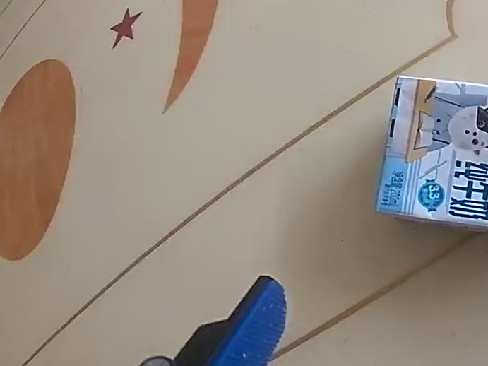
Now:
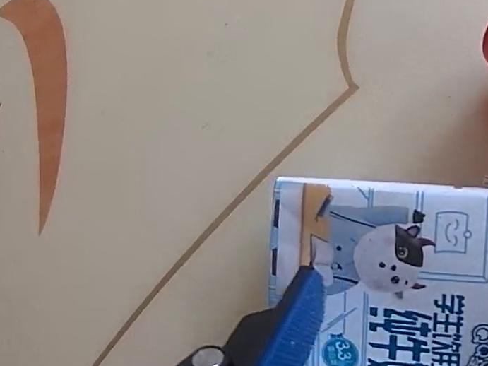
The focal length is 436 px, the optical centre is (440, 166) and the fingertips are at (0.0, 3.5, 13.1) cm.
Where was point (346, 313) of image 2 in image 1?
[439, 164]
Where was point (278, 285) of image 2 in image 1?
[395, 144]
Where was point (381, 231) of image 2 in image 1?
[468, 110]
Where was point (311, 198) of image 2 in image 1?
[422, 88]
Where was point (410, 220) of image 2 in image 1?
[487, 103]
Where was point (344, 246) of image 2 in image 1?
[442, 119]
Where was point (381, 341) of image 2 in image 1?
[462, 185]
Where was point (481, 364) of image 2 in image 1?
out of view
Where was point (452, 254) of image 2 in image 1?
out of view
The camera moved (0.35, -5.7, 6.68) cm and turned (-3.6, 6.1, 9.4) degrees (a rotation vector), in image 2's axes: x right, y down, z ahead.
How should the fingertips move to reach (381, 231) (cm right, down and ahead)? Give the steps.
Same point in image 1: (468, 110)
Lens distortion: small
Corrected for the turn = (468, 110) rotated by (3.6, -6.1, -9.4) degrees = (410, 82)
Disparity in y = 82 - 231 = -149 px
Pixels from centre = 82 - 166 = -84 px
Depth = (focal length * move down - pixels from centre * move ahead) / disparity = (436 * (-5.7) - (-84) * 6.68) / (-149) = (-2485.2 - (-561.12)) / (-149) = -1924.08 / (-149) = 12.9 cm
Right of the camera = (x - centre x) * depth / focal length = (381 - 440) * 12.9 / 436 = -1.7 cm
Down from the camera = (y - centre y) * depth / focal length = (231 - 166) * 12.9 / 436 = 1.9 cm
From the fingertips = (right, down, depth) - fingertips = (-1.7, 1.9, 12.9) - (0.0, 3.5, 13.1) = (-1.7, -1.6, -0.2) cm
Would closing now pinch that exact spot? maybe
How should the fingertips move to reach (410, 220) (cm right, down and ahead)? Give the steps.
Same point in image 1: (487, 103)
Lens distortion: small
Corrected for the turn = (487, 103) rotated by (3.6, -6.1, -9.4) degrees = (428, 72)
Disparity in y = 72 - 220 = -148 px
Pixels from centre = 72 - 166 = -94 px
Depth = (focal length * move down - pixels from centre * move ahead) / disparity = (436 * (-5.7) - (-94) * 6.68) / (-148) = (-2485.2 - (-627.92)) / (-148) = -1857.28 / (-148) = 12.5 cm
Right of the camera = (x - centre x) * depth / focal length = (410 - 440) * 12.5 / 436 = -0.9 cm
Down from the camera = (y - centre y) * depth / focal length = (220 - 166) * 12.5 / 436 = 1.5 cm
From the fingertips = (right, down, depth) - fingertips = (-0.9, 1.5, 12.5) - (0.0, 3.5, 13.1) = (-0.9, -2.0, -0.6) cm
Would closing now pinch that exact spot? no
